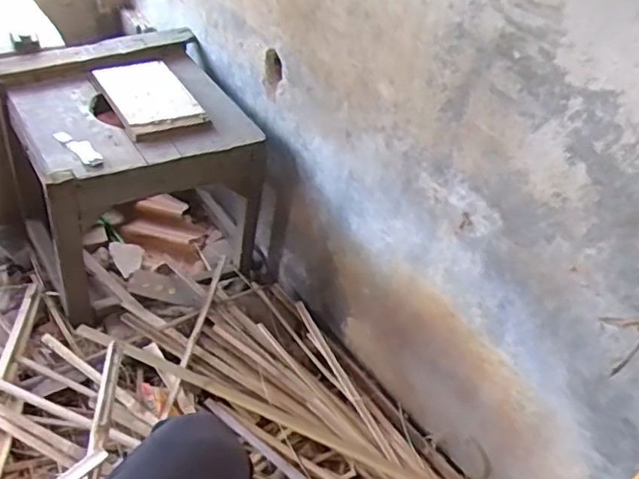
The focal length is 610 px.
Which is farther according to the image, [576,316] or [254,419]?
[254,419]

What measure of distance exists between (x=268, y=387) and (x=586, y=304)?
0.60 meters

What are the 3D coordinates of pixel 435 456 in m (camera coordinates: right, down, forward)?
(0.203, 0.382, 1.074)

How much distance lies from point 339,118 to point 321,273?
0.37 meters

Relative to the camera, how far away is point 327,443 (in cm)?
107.6

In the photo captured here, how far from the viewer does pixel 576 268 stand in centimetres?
76.3

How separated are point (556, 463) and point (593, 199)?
41.8 centimetres

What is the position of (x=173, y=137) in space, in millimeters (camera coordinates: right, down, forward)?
(-269, -187, 1104)

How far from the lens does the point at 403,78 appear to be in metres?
0.89

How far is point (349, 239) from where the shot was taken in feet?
3.75

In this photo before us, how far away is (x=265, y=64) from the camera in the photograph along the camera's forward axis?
1.15 meters

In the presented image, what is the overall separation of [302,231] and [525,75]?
0.65 m

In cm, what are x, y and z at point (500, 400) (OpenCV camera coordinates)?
(28.1, 25.0, 95.2)

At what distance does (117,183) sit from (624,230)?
76.6 cm

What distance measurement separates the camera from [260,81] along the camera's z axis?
1.19 m

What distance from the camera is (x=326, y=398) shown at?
3.680 ft

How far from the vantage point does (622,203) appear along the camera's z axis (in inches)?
26.92

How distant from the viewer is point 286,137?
1.19 meters

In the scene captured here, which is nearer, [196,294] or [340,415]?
[340,415]

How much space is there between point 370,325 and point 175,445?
697 mm

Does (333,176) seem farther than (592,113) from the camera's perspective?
Yes

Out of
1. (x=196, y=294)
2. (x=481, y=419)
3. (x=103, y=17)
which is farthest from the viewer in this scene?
(x=103, y=17)

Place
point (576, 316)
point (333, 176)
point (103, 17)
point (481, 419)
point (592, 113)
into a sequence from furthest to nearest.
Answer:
point (103, 17) → point (333, 176) → point (481, 419) → point (576, 316) → point (592, 113)
